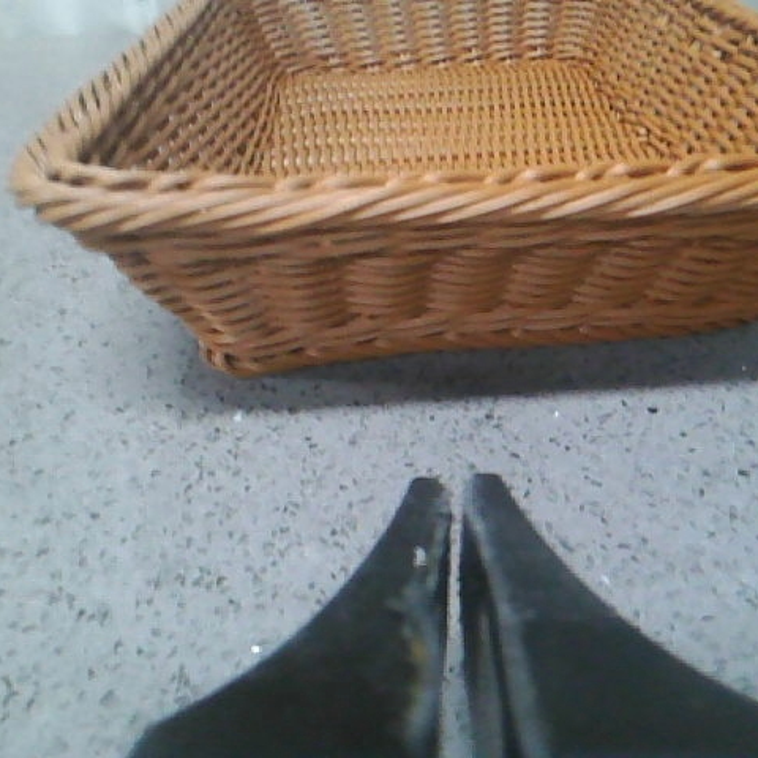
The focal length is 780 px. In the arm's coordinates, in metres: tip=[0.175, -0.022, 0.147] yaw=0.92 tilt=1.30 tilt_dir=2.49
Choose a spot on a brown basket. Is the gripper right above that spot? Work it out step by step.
Brown basket: at (341, 180)
Going straight down, the gripper lands at: (443, 729)
Gap right in the image ≈ -0.024 m
Gap up in the image ≈ 0.090 m
Image right, in the arm's axes = (cos(yaw), sin(yaw)) = (cos(0.92), sin(0.92)) = (0.606, 0.796)
Image up, in the arm's axes = (-sin(yaw), cos(yaw)) = (-0.796, 0.606)
Move = gap right × image right + gap up × image up = -0.024 × (0.606, 0.796) + 0.090 × (-0.796, 0.606) = (-0.086, 0.035) m
New position = tip + move = (0.175, -0.022) + (-0.086, 0.035) = (0.089, 0.013) m
Length of the move = √((-0.086)² + 0.035²) = 0.093 m
Lined up (within 0.02 m)? 0.093 ≥ 0.02, so no
